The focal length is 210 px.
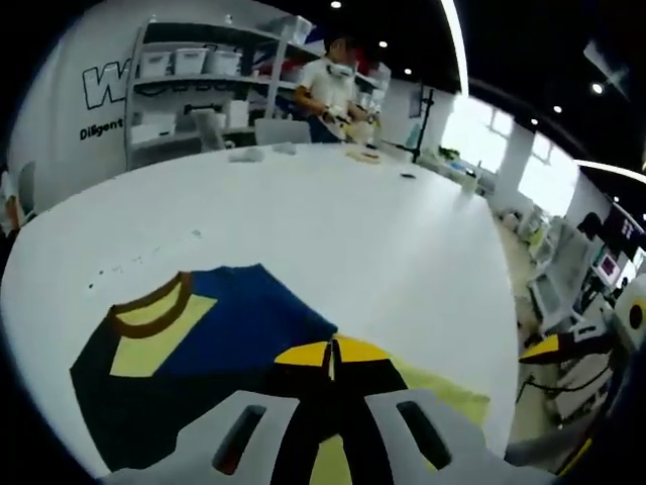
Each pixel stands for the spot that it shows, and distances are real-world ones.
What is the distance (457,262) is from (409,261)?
0.480 ft

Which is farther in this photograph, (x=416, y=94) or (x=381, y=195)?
(x=416, y=94)

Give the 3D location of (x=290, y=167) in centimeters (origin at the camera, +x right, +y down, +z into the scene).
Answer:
(-13.7, -27.3, 74.3)

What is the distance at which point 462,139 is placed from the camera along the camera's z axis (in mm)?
4035

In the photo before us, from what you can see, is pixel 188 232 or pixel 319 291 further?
pixel 188 232

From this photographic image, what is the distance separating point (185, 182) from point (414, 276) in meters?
0.619

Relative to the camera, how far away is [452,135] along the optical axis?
13.558 feet

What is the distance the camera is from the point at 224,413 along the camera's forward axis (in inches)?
1.75

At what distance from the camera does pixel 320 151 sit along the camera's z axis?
112.0 cm

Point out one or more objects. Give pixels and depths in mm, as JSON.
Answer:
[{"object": "brown ribbed collar", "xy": [152, 308], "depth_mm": 188}]

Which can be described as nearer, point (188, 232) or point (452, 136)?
point (188, 232)

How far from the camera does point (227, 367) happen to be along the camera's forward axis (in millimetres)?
168

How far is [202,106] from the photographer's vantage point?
180.8cm

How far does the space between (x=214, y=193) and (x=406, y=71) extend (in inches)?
237.52

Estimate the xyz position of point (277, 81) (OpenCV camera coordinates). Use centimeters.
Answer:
(-54.0, -171.5, 177.3)

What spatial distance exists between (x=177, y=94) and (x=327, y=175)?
2232 mm

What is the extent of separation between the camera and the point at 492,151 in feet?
12.123

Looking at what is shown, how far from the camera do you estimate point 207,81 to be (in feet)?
5.390
